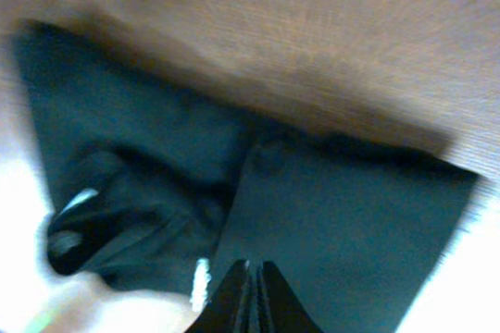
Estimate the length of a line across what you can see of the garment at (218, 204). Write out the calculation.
Actual size ≈ 29.9 cm
Endpoints: (38, 143), (426, 275)
Size in the image = √((426 − 38)² + (275 − 143)²) = 410 px
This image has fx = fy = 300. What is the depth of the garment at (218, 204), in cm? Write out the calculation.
Depth = focal length × actual size ÷ size in the image = 300 × 29.9 ÷ 410 = 21.9 cm
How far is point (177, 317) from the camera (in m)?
0.296
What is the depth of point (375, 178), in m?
0.178
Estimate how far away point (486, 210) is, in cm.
20.1
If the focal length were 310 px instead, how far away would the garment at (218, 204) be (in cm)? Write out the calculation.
Depth = focal length × actual size ÷ size in the image = 310 × 29.9 ÷ 410 = 22.6 cm
